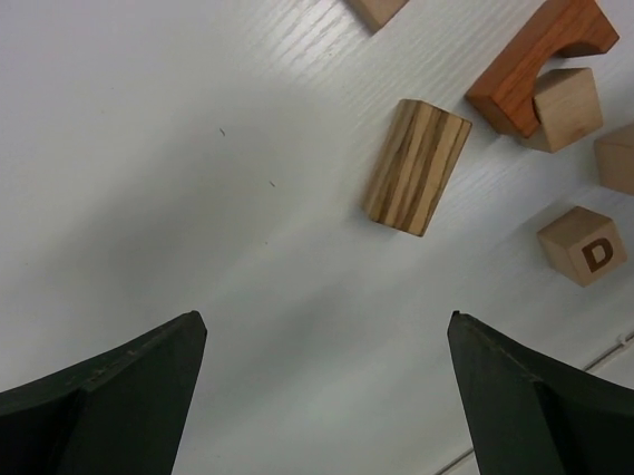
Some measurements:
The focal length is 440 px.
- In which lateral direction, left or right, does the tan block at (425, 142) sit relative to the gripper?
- right
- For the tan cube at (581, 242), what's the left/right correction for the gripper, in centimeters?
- right: 13.6 centimeters
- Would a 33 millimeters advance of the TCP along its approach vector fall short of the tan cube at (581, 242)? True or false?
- true
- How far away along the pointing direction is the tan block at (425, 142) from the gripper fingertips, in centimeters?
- 9.3 centimeters
